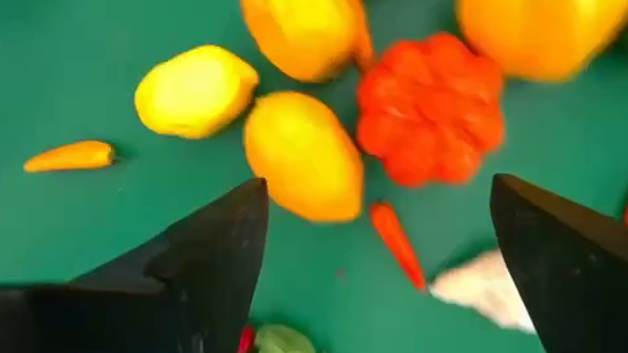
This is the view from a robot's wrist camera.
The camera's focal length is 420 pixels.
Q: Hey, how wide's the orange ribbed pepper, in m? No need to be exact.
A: 0.07 metres
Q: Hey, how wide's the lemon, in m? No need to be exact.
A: 0.06 metres
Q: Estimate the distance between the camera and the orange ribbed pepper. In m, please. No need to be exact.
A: 0.21 metres
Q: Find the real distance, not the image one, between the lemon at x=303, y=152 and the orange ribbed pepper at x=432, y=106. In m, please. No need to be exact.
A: 0.07 metres
